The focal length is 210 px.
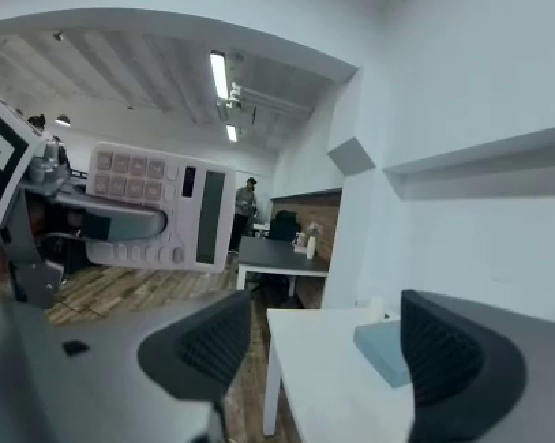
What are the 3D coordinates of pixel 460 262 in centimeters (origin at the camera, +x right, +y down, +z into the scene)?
(69.5, 19.1, 60.2)

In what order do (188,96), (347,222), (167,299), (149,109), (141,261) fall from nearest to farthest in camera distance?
(141,261), (347,222), (167,299), (188,96), (149,109)

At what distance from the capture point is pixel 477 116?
0.405 m

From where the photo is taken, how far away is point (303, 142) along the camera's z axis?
10.712 feet

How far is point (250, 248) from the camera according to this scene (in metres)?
2.062

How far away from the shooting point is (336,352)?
1.945 feet

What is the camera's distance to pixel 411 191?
3.030 feet

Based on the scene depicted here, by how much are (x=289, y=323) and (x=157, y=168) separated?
740 millimetres

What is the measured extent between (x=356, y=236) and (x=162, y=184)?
3.534 feet

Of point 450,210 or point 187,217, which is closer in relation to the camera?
point 187,217

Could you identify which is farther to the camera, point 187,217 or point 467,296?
point 467,296

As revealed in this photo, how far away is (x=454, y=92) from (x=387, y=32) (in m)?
0.978

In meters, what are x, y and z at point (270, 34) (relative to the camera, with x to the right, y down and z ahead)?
(-0.094, -1.077, 0.911)

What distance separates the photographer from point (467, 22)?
352 millimetres

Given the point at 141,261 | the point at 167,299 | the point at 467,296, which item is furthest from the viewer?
the point at 167,299

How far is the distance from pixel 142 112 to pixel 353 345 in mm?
6671

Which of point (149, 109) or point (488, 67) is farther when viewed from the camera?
point (149, 109)

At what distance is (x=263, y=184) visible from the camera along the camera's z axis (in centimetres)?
553.6

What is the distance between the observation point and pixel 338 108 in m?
1.242

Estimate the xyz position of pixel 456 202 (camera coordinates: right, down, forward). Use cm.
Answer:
(73.0, -5.6, 64.0)

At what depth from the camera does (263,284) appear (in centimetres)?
299.4

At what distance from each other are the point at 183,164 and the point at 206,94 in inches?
189.70

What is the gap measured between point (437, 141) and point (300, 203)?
9.033ft
